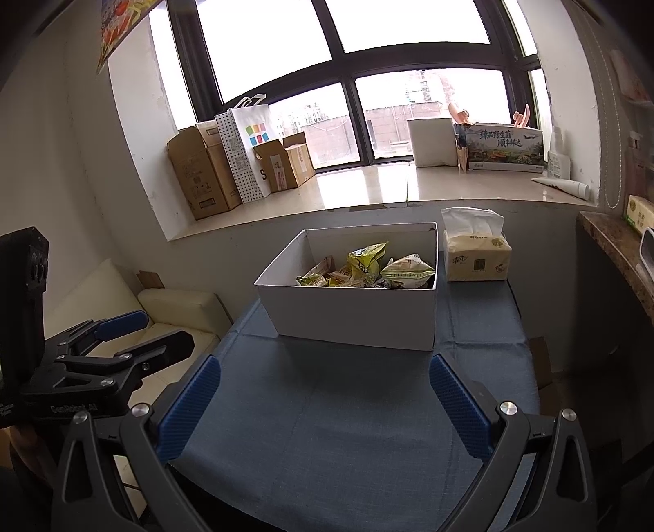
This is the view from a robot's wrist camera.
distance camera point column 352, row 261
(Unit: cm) 45.3 cm
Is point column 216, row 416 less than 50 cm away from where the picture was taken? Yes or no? yes
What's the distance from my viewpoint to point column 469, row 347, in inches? 13.0 in
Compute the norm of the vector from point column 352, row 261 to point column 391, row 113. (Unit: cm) 82.4 cm
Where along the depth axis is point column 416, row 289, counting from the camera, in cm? 29.6 cm
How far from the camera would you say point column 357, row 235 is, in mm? 511 mm
